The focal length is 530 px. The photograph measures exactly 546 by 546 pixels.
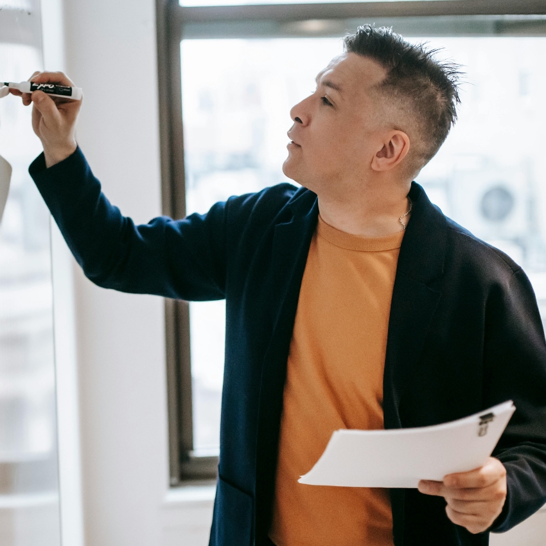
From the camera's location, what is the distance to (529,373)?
36.4 inches

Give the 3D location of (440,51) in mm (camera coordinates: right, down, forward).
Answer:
(358, -472, 1131)

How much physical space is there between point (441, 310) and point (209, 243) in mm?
480

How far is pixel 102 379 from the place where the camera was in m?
1.64

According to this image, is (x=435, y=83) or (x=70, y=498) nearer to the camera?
(x=435, y=83)

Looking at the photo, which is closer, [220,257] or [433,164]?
[220,257]

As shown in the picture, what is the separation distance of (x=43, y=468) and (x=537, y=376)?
0.96 metres

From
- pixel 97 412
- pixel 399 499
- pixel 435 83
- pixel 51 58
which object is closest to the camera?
pixel 399 499

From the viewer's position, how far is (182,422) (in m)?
1.80

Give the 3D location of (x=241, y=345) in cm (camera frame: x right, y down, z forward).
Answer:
(-6, 14, 104)

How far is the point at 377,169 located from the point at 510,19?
1.10m

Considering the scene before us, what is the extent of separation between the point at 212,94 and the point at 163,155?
0.27m

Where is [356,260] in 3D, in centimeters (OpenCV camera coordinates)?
(16, -2, 102)

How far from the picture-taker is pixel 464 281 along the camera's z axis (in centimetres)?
97

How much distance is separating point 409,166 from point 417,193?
60 mm

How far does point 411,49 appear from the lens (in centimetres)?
106

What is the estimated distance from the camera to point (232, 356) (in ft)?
3.51

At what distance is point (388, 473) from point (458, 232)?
0.50m

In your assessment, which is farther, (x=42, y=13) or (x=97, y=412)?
(x=97, y=412)

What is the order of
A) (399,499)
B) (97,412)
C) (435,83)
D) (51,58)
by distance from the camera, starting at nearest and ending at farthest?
1. (399,499)
2. (435,83)
3. (51,58)
4. (97,412)

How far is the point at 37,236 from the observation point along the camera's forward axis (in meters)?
1.07

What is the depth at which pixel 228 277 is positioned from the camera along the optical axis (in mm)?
1097

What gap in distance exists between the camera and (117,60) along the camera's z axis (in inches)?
61.4
